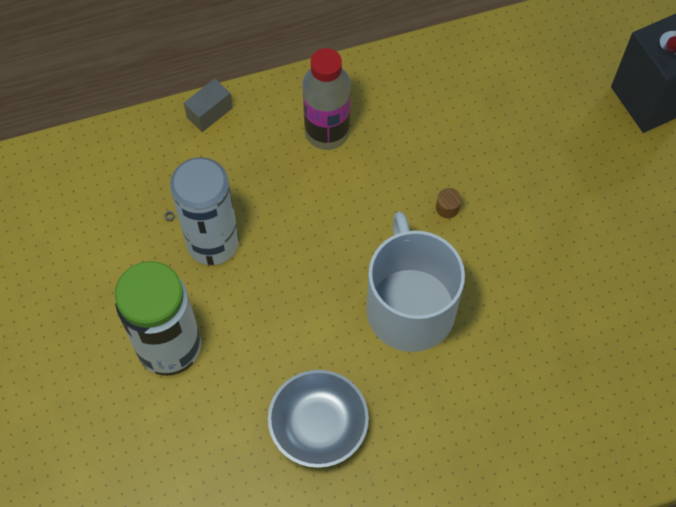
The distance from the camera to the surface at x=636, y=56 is 1173 millimeters.
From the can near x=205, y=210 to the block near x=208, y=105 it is 195 millimeters.
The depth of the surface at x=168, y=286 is 1005 millimeters.
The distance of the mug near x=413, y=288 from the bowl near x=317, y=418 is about 163 millimeters.
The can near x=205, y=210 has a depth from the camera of 1052 millimeters.
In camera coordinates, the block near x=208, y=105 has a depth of 1209 millimeters.
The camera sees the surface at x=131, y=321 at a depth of 998 millimeters.
